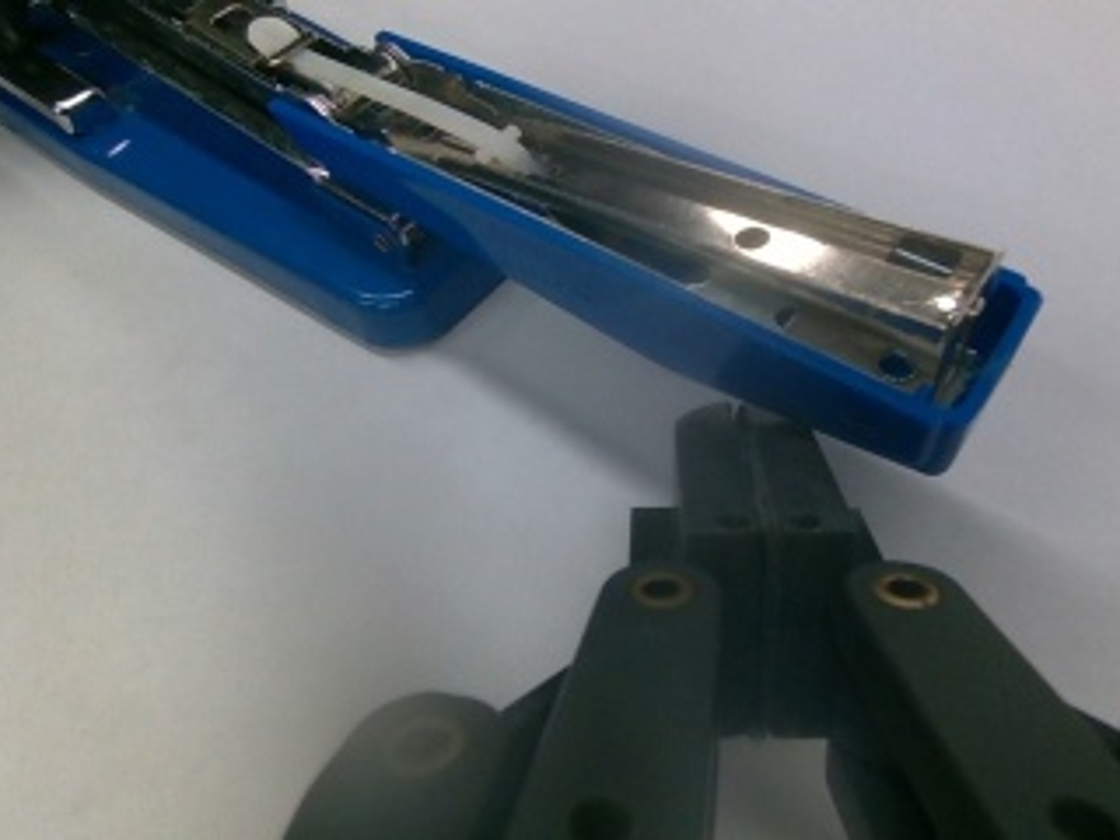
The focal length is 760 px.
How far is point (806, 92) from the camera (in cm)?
16.9
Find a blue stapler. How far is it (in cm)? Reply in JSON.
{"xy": [376, 173], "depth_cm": 11.4}
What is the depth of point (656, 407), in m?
0.125
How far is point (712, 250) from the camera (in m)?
0.094
